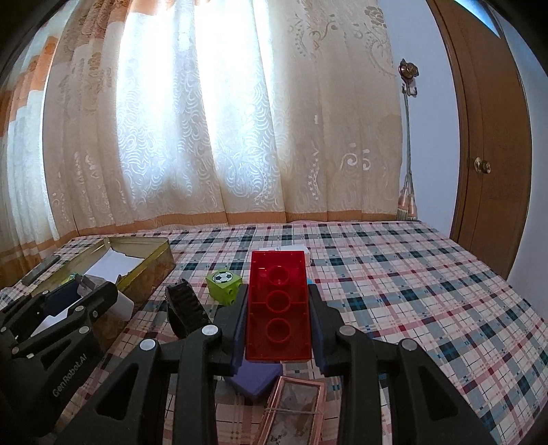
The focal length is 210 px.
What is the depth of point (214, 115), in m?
0.413
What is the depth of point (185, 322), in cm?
18.4
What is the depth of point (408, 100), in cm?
43.2
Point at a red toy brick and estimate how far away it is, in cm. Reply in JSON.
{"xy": [278, 305], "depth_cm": 10.8}
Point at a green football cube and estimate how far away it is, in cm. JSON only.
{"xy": [224, 286], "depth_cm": 24.5}
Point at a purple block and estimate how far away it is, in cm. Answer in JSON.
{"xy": [257, 378], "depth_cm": 14.0}
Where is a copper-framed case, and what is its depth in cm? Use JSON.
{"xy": [295, 407], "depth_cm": 11.7}
